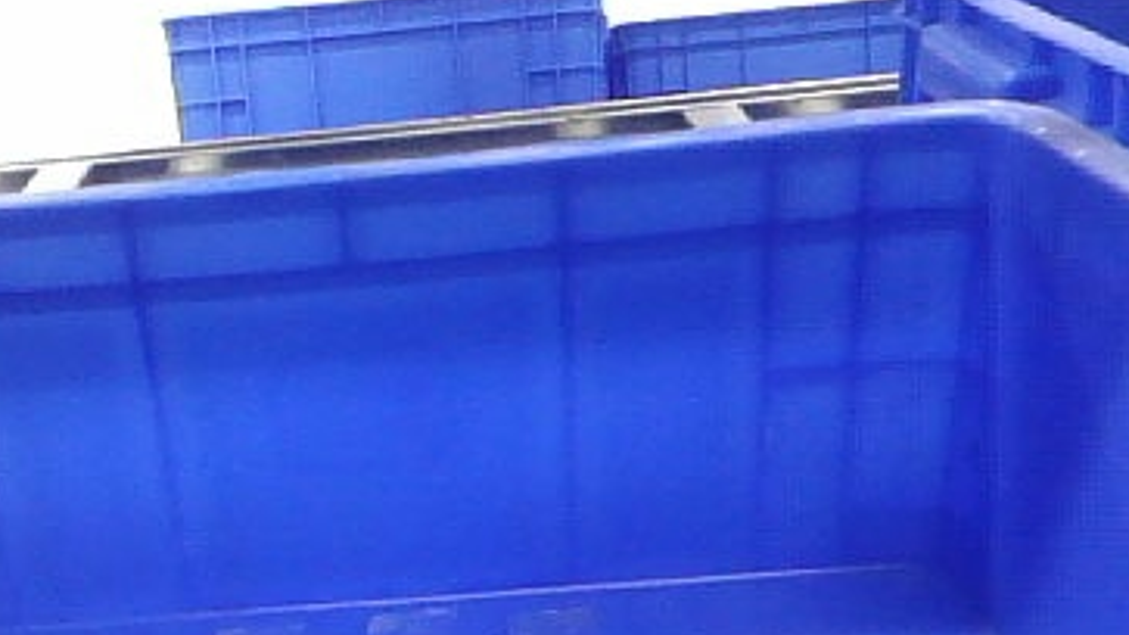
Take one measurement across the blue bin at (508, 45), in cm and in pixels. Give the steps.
Real span ≈ 40.3 cm
Opposite edges: (174, 81), (604, 37)
Span in pixels = √((604 − 174)² + (81 − 37)²) = 432 px
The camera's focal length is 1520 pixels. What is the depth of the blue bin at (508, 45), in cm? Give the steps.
Distance from the camera = focal length × real span / span in pixels = 1520 × 40.3 / 432 = 141.8 cm
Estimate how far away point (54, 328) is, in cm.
50.0
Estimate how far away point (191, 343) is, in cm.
50.1
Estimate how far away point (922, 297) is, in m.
0.489
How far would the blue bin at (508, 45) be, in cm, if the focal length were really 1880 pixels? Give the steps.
Distance from the camera = focal length × real span / span in pixels = 1880 × 40.3 / 432 = 175.4 cm
